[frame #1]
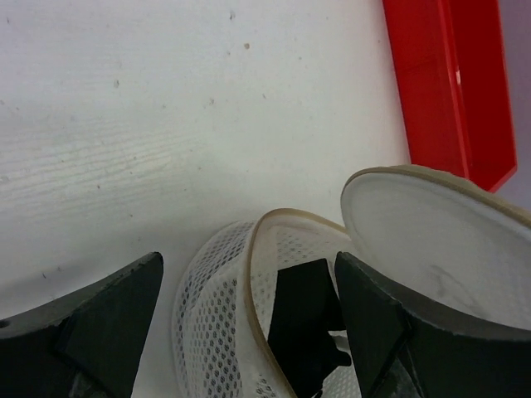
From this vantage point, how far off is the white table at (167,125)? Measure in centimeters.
Around 24 centimetres.
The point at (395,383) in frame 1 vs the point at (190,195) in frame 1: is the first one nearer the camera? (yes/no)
yes
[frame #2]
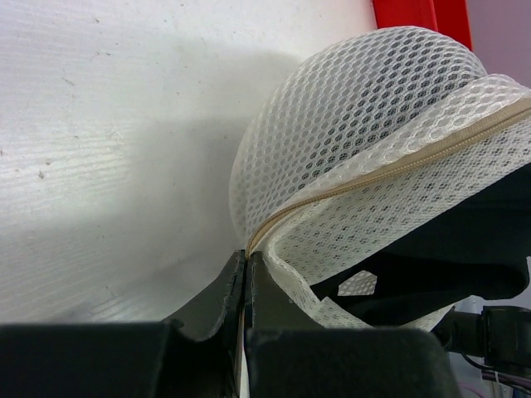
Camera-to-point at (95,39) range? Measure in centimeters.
Somewhere near 17 centimetres.
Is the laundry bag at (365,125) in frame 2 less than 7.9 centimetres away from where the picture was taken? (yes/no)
no
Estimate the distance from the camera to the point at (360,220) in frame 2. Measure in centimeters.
About 13 centimetres.
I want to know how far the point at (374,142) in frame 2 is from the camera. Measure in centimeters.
Looks like 12 centimetres.
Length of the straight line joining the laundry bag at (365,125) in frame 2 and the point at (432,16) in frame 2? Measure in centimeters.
39 centimetres or so.
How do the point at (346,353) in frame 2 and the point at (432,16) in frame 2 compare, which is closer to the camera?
The point at (346,353) in frame 2 is nearer.
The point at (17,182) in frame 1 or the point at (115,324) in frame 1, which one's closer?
It's the point at (115,324) in frame 1.
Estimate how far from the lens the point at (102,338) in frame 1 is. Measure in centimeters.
The depth is 9 centimetres.
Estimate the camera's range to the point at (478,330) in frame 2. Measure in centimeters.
Depth: 46 centimetres.
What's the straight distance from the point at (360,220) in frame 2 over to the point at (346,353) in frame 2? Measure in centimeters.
Best guess: 10 centimetres.
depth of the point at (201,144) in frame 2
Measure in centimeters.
The depth is 22 centimetres.
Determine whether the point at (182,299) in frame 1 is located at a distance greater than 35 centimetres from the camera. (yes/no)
no
